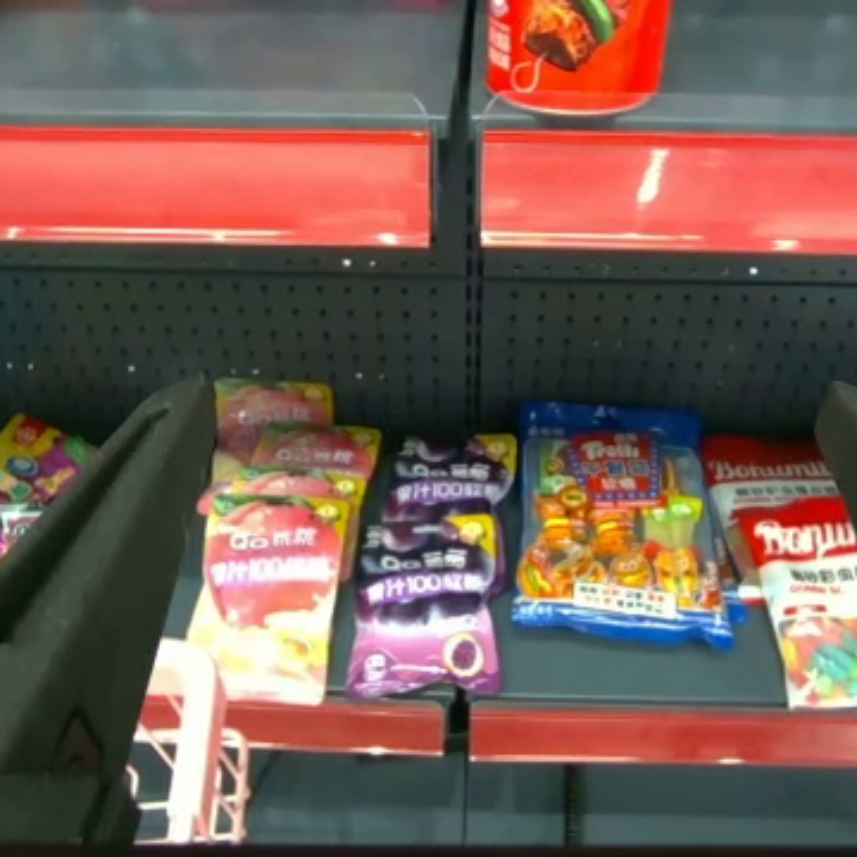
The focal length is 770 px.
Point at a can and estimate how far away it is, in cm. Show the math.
Pixel: (572, 48)
Edge pixels: (486, 57), (662, 57)
Size in pixels = 662 − 486 = 176 px
Physical size ≈ 6.2 cm
Depth = focal length × physical size ÷ size in pixels = 770 × 6.2 ÷ 176 = 27.1 cm
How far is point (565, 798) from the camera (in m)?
0.84
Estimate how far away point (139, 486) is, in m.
0.10
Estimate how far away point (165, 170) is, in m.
0.27
